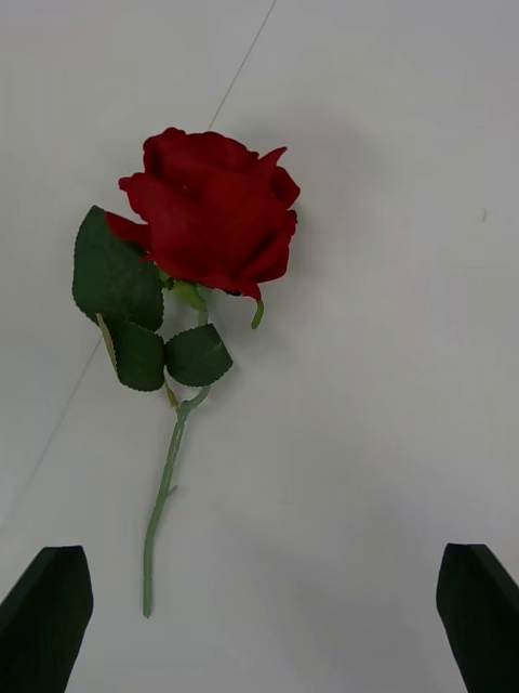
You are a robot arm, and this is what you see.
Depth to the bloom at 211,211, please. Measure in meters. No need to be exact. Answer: Depth: 0.16 m.
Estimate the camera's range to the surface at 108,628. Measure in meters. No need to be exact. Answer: Roughly 0.31 m from the viewpoint.
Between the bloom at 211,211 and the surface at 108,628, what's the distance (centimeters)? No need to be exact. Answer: Approximately 31 cm.
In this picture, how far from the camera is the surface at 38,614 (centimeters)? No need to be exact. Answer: Around 8 cm.
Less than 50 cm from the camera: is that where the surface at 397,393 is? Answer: Yes
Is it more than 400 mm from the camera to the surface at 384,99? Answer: No
